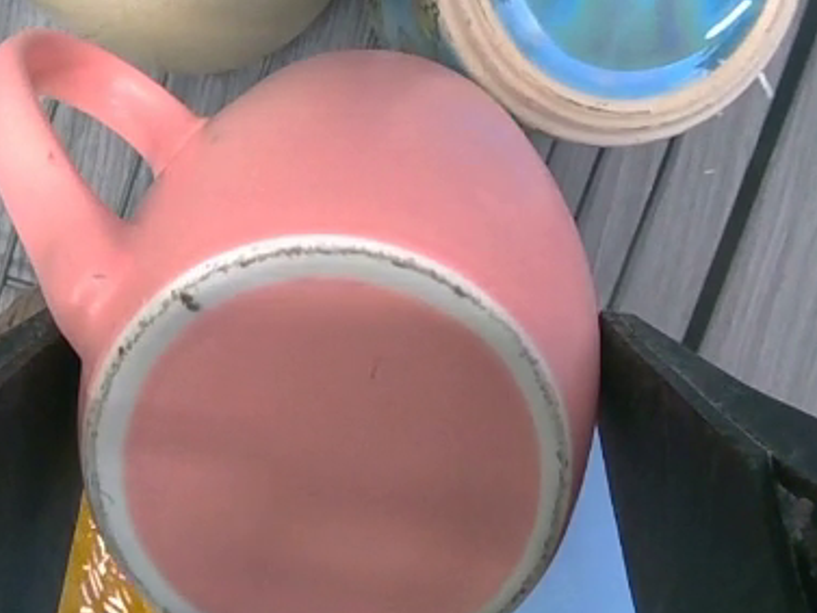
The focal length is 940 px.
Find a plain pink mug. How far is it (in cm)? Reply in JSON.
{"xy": [352, 347], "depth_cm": 10.4}
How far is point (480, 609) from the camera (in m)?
0.112
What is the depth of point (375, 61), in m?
0.153
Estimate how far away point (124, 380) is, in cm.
10.5
